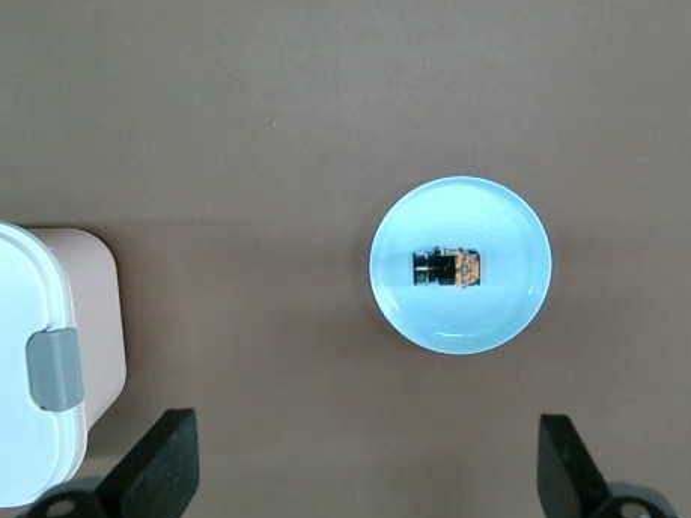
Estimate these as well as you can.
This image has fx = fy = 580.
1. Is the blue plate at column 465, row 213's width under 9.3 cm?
No
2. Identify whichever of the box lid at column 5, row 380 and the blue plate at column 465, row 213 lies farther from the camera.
The blue plate
